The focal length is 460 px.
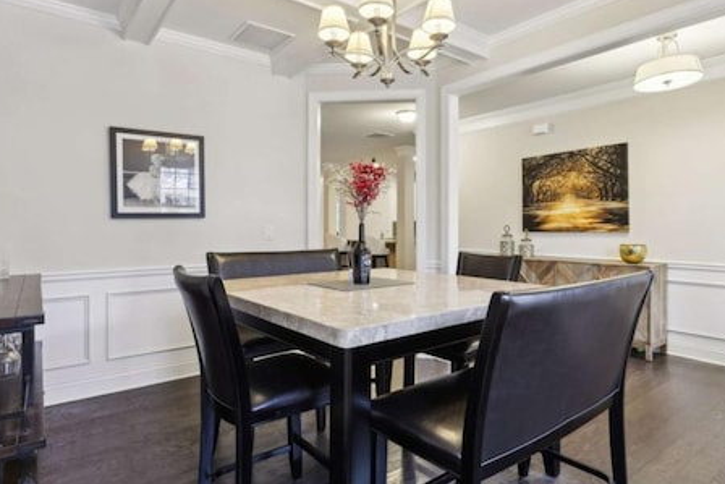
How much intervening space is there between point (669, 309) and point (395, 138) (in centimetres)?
444

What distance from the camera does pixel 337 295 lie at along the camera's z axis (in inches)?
69.4

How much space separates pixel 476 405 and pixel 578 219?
413 centimetres

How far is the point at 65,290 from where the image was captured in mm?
3073

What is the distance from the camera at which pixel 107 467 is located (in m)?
2.25

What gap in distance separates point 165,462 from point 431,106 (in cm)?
313

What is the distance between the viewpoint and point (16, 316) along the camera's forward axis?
171 cm

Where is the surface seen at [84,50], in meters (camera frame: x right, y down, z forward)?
(-1.86, -1.29, 3.08)

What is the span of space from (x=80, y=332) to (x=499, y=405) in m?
2.97

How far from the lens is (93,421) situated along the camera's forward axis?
9.09 feet

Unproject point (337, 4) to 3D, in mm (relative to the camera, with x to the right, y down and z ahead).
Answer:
(-142, -1367, 2584)

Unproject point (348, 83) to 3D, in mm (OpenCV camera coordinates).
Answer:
(-115, -1364, 3888)

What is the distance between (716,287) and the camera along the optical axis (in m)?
3.81

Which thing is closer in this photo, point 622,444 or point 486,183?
point 622,444

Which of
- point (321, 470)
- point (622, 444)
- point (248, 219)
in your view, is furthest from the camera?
point (248, 219)

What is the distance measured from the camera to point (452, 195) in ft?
12.5

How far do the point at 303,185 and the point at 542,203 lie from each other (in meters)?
2.73

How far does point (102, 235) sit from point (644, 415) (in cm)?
369

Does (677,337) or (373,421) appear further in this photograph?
(677,337)

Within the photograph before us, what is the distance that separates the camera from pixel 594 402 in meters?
1.54

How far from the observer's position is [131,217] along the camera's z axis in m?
3.31

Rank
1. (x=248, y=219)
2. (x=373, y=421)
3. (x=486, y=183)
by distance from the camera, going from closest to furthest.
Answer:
1. (x=373, y=421)
2. (x=248, y=219)
3. (x=486, y=183)

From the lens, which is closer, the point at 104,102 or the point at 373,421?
the point at 373,421
